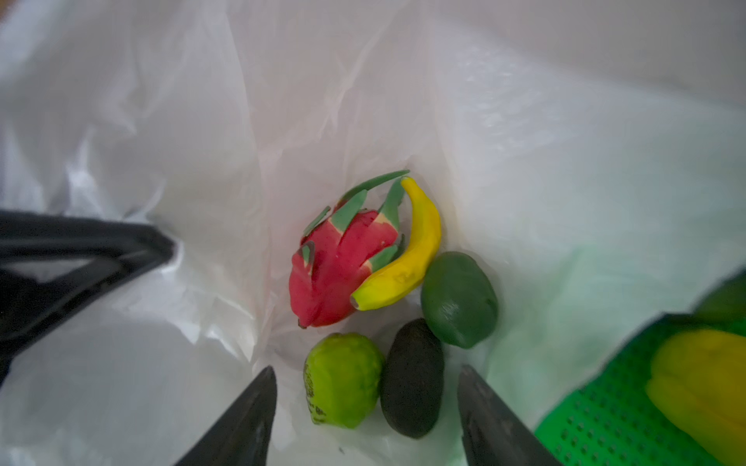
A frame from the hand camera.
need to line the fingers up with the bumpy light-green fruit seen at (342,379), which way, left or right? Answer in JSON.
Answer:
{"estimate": "left"}
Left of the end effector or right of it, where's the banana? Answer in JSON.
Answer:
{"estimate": "right"}
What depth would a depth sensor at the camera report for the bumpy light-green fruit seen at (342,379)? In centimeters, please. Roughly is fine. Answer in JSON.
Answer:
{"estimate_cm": 21}
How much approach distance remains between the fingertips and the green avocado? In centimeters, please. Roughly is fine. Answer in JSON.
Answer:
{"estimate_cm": 10}
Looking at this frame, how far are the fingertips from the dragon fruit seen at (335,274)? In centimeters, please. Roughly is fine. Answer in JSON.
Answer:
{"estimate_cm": 15}
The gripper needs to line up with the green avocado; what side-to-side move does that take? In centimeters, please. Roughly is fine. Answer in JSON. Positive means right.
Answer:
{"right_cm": 7}
